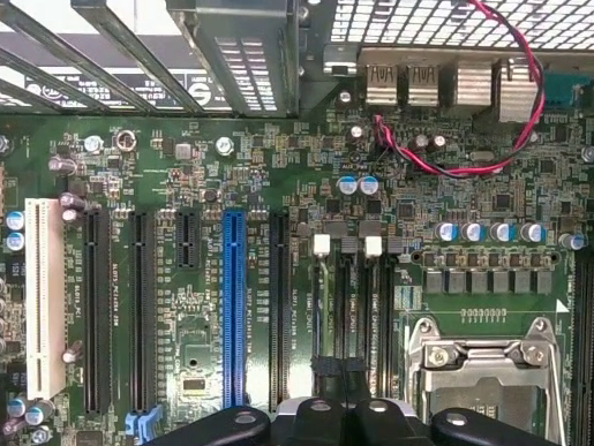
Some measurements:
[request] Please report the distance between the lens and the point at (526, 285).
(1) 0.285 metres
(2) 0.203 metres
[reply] 2
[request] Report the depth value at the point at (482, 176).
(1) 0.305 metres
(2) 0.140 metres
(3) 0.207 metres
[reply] 3
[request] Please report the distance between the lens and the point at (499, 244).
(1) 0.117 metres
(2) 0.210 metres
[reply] 2
